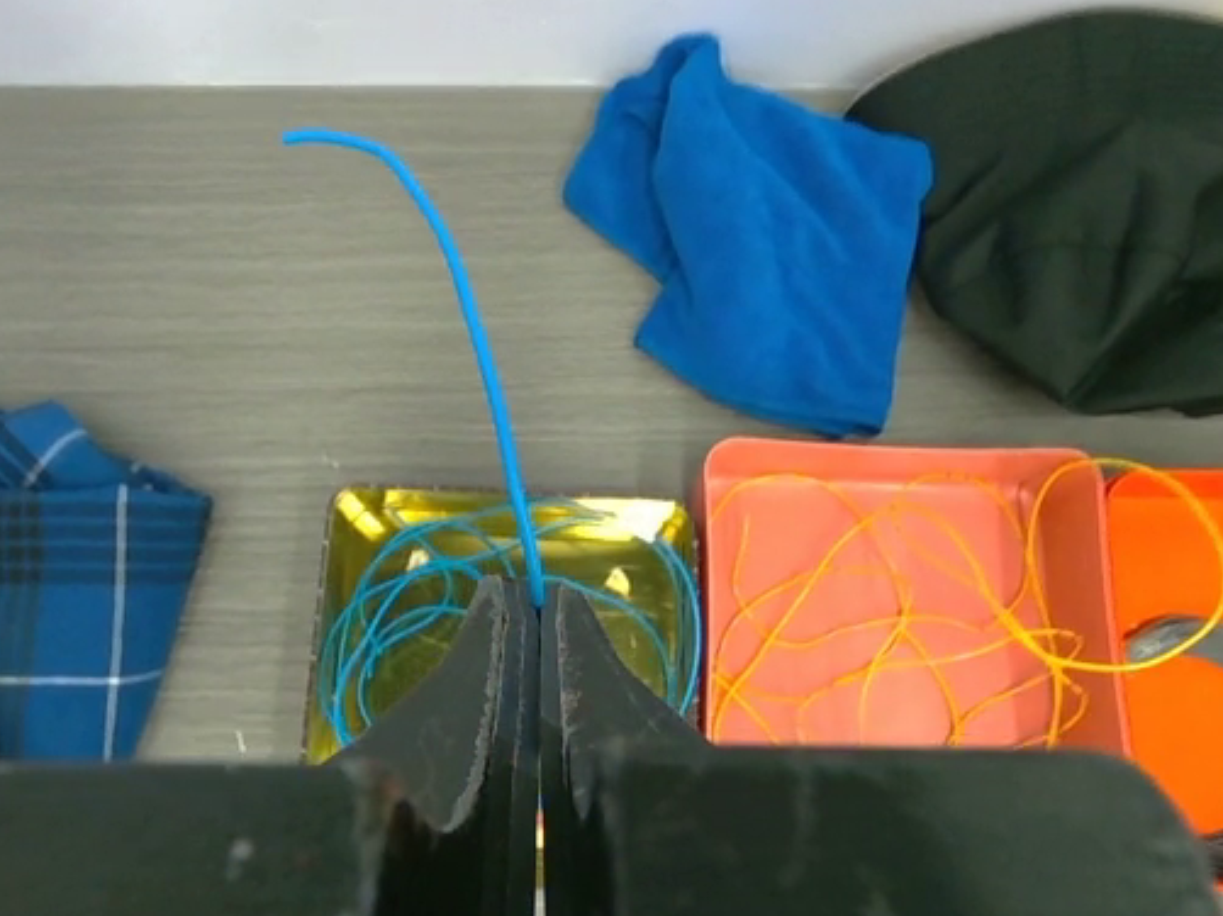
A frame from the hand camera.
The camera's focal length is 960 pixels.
Could you tell me the width of the blue cloth at (768, 213) in cm? -> 19.1
How far off is the orange box at (900, 520) from the blue cloth at (768, 213) in cm? -> 16.9
How far from the camera would you say the yellow tray at (607, 554) is in cm? -> 48.0
